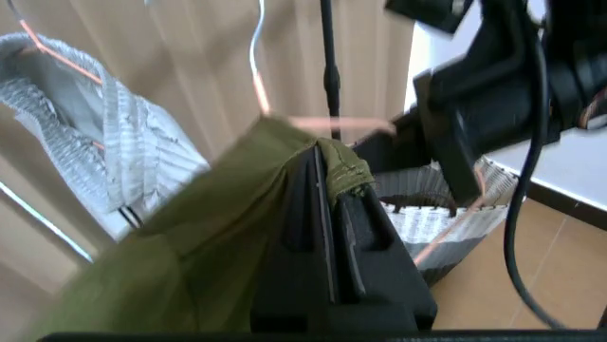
Operator: How much more remote from the camera is the spot at pixel <403, 102> than the spot at pixel <53, 175>? [cm] Roughly is fine.
Robot: 73 cm
Operator: I need the actual distance from the spot at pixel <403, 102> to the spot at pixel <53, 175>, not the on-screen one. [cm] Roughly is fine.
Robot: 125 cm
